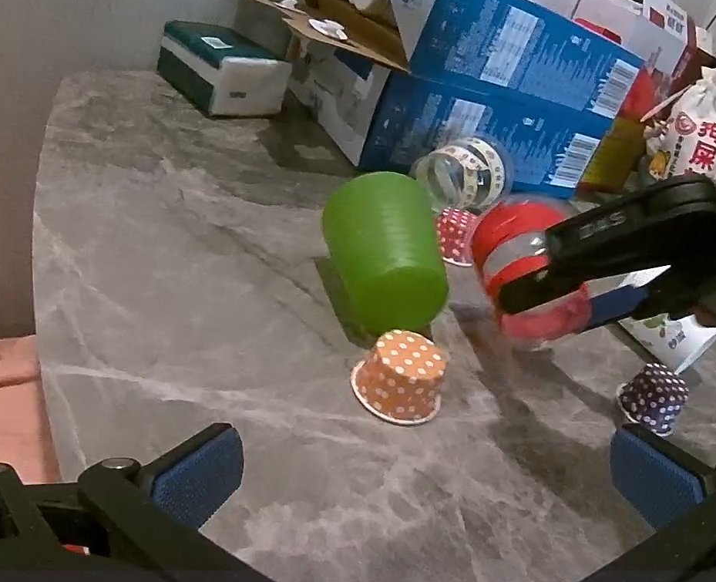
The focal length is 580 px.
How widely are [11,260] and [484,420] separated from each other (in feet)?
2.119

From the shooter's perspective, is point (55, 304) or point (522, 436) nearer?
point (55, 304)

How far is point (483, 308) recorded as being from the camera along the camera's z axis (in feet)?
1.296

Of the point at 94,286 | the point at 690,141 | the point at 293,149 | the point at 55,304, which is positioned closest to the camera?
the point at 55,304

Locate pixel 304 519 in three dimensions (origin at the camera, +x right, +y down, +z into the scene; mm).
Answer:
(-24, 93, 222)

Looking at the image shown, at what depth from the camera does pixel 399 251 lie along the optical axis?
311 mm

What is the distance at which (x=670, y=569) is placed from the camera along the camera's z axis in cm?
5.9

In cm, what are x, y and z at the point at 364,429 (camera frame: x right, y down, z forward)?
(0.3, 6.7, 27.3)

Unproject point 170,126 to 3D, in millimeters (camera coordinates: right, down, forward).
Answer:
(-171, -147, 487)

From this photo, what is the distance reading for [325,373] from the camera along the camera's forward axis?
298 mm

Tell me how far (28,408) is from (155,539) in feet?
2.009

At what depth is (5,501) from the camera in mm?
77

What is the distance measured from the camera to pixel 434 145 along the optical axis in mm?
535

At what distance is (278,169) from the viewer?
1.558ft

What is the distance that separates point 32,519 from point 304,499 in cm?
16.8

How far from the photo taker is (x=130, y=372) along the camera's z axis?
25.6cm

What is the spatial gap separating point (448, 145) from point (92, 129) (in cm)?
31.1

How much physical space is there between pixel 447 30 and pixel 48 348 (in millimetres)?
386

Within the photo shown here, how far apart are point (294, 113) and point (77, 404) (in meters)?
0.441

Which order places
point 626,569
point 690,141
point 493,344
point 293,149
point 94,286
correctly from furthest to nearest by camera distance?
point 690,141
point 293,149
point 493,344
point 94,286
point 626,569

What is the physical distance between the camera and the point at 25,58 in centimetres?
51.8

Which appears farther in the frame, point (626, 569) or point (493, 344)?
point (493, 344)
